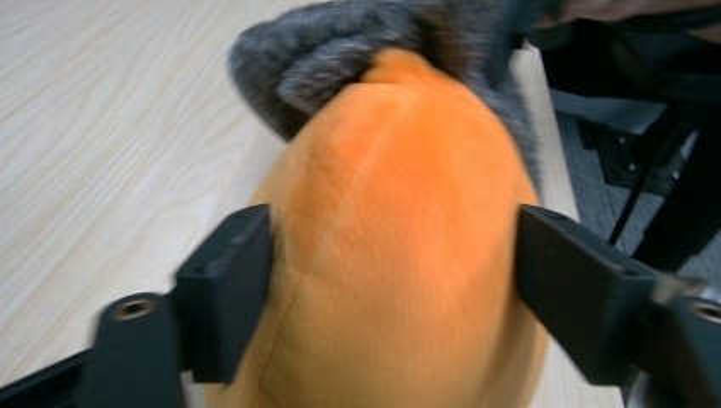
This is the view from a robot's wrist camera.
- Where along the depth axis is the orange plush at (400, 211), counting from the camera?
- 3 inches.
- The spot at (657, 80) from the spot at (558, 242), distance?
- 11 inches.
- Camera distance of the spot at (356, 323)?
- 3 inches.
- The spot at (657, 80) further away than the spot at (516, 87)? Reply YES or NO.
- YES.
